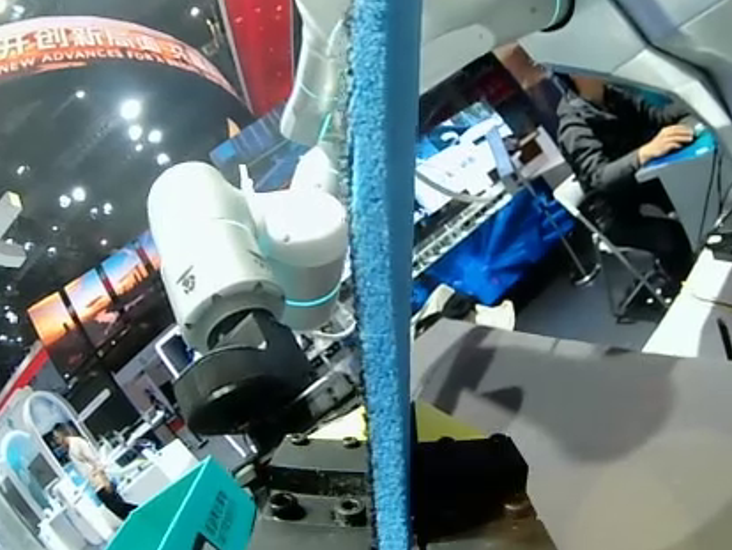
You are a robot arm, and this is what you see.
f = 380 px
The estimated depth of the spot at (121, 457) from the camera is 3.97 meters.
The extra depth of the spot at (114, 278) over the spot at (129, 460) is 1.15 meters.
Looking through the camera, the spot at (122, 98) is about 3.72 meters away.
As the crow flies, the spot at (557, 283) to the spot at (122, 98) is 5.34 meters.
